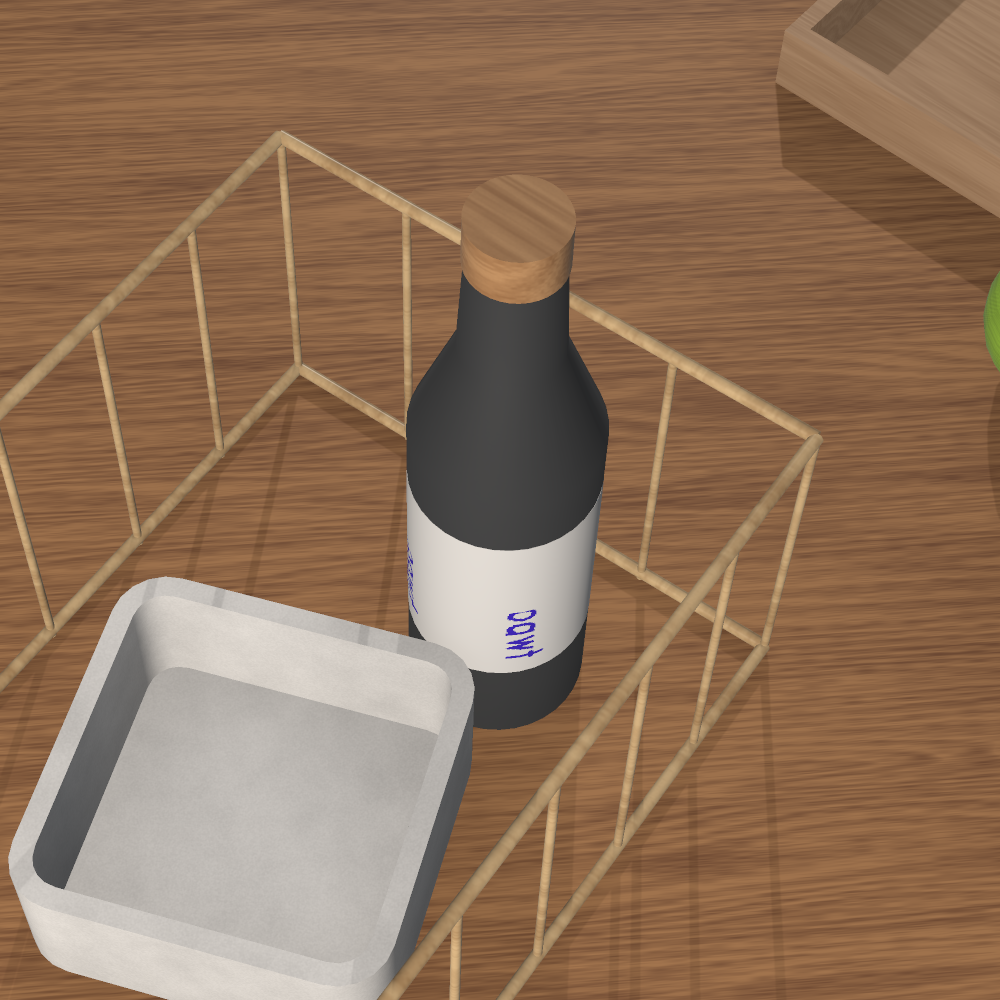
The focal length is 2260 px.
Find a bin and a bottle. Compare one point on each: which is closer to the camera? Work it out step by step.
Bin: at (245, 800), depth ≈ 74.6 cm
Bottle: at (508, 462), depth ≈ 64.1 cm
Depths: 64.1 < 74.6
Answer: bottle
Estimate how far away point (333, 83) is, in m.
0.926
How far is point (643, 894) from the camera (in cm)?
73.5
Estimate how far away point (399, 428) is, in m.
0.827
